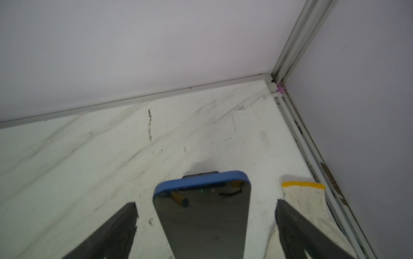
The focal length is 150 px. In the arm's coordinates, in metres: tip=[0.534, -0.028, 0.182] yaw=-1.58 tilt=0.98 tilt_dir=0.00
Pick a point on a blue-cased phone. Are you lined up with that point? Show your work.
Blue-cased phone: pixel (201, 215)
Going straight down, the gripper lands at: (203, 208)
Gap right in the image: about -0.002 m
Gap up in the image: about -0.004 m
Image right, in the arm's axes = (cos(yaw), sin(yaw)) = (cos(-1.58), sin(-1.58)) = (-0.009, -1.000)
Image up, in the arm's axes = (-sin(yaw), cos(yaw)) = (1.000, -0.009)
Move = gap right * image right + gap up * image up = -0.002 * (-0.009, -1.000) + (-0.004) * (1.000, -0.009) = (-0.004, 0.002) m
New position = tip + move = (0.534, -0.028) + (-0.004, 0.002) = (0.530, -0.026) m
Distance to move = sqrt((-0.004)^2 + 0.002^2) = 0.004 m
Lined up (within 0.02 m)? 0.004 < 0.02, so yes
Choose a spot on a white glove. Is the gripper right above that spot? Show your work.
White glove: pixel (306, 202)
Going straight down, the gripper lands at: (203, 208)
Gap right in the image: about 0.161 m
Gap up in the image: about 0.009 m
Image right, in the arm's axes = (cos(yaw), sin(yaw)) = (cos(-1.58), sin(-1.58)) = (-0.009, -1.000)
Image up, in the arm's axes = (-sin(yaw), cos(yaw)) = (1.000, -0.009)
Move = gap right * image right + gap up * image up = 0.161 * (-0.009, -1.000) + 0.009 * (1.000, -0.009) = (0.008, -0.161) m
New position = tip + move = (0.534, -0.028) + (0.008, -0.161) = (0.542, -0.189) m
Distance to move = sqrt(0.008^2 + (-0.161)^2) = 0.161 m
Lined up (within 0.02 m)? 0.161 >= 0.02, so no
